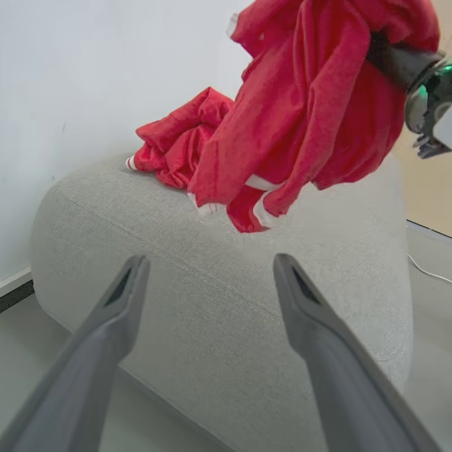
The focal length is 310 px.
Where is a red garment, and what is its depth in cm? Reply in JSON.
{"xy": [310, 129], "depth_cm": 20.0}
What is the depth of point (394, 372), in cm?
32.7
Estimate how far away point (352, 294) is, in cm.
36.4
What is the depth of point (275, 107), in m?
0.220
